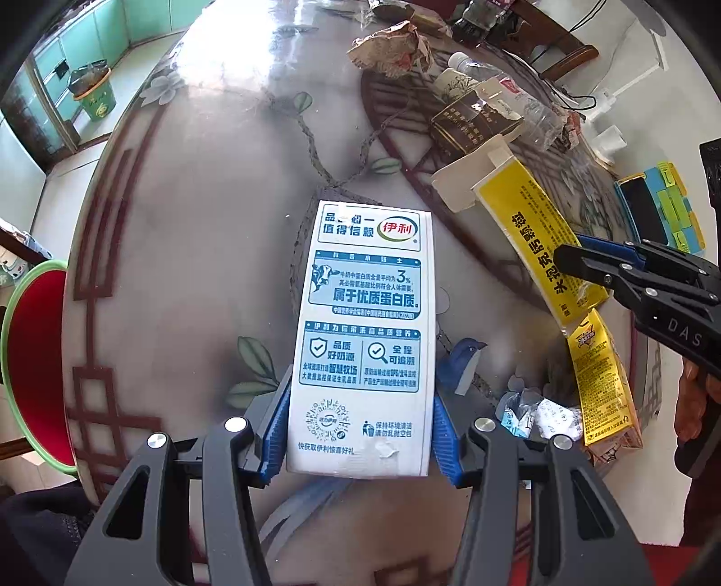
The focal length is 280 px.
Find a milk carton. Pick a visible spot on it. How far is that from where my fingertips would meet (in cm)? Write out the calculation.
Where the fingertips would meet: at (360, 376), depth ≈ 13.1 cm
Milk carton: at (364, 367), depth ≈ 9.3 cm
Ahead = object depth - fingertip depth = 9.3 - 13.1 = -3.8 cm
Right of the fingertips ≈ 0.1 cm
Down from the fingertips ≈ -1.3 cm
Distance = √(ahead² + right² + down²) = √((-3.8)² + 0.1² + (-1.3)²) = 4.0 cm
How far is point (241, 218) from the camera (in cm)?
15.2
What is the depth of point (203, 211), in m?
0.15
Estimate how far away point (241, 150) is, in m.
0.16
